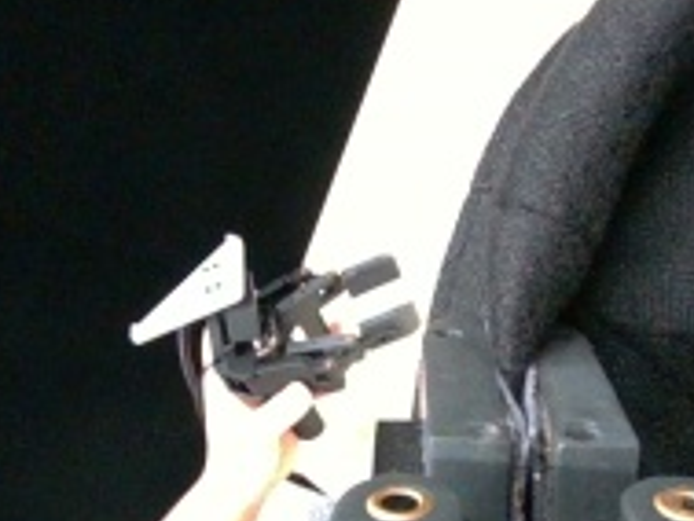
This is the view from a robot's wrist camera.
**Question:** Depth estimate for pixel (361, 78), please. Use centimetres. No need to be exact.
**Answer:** 150

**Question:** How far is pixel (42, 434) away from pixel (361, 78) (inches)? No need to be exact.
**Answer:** 33

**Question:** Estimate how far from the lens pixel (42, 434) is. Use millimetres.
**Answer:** 1418

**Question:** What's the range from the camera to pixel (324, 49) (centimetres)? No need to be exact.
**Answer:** 145

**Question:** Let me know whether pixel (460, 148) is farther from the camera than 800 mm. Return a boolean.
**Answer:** False

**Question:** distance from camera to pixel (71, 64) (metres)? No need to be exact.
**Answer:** 1.26

